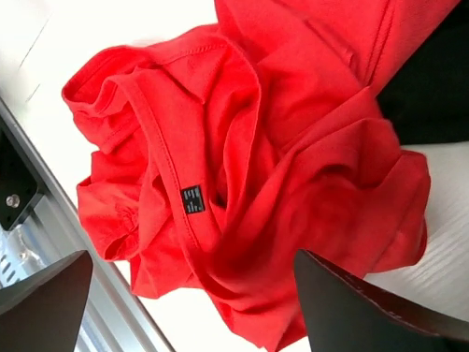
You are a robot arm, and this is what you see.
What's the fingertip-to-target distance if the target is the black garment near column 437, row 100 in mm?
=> Close to 170 mm.
